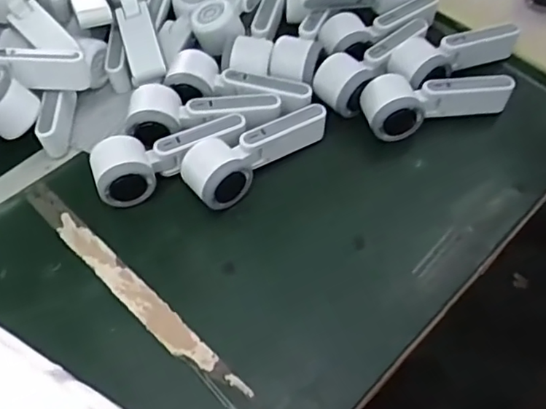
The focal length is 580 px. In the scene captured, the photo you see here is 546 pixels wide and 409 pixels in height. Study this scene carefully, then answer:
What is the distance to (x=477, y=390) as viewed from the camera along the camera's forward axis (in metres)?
1.184

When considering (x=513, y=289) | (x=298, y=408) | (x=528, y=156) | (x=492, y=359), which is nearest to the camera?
(x=298, y=408)

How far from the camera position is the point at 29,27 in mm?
677

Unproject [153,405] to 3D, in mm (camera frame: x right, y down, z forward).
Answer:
(-102, 171, 494)

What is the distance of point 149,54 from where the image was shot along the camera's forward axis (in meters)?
0.672

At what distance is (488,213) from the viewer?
0.600 m

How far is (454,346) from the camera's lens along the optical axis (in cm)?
119.5

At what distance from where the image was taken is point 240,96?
649 millimetres

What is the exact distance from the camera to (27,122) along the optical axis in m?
0.628

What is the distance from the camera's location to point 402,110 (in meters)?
0.620

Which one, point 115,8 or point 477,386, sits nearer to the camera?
point 115,8

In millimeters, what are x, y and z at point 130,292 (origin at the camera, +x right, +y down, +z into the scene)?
(-136, 84, 555)

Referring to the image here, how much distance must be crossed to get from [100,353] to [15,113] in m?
0.285

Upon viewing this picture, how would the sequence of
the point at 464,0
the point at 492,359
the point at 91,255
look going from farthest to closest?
the point at 492,359
the point at 464,0
the point at 91,255

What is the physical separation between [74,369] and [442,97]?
45.8cm

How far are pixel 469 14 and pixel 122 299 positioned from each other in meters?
0.696

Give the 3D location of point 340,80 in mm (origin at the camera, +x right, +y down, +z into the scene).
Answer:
(76, -139, 647)

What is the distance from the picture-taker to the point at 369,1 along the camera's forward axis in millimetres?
713

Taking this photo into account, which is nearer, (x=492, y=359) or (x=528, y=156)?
(x=528, y=156)

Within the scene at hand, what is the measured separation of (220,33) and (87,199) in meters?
0.249

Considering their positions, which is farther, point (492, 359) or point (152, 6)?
point (492, 359)

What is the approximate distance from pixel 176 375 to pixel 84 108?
0.350 m

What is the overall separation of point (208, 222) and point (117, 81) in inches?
8.82
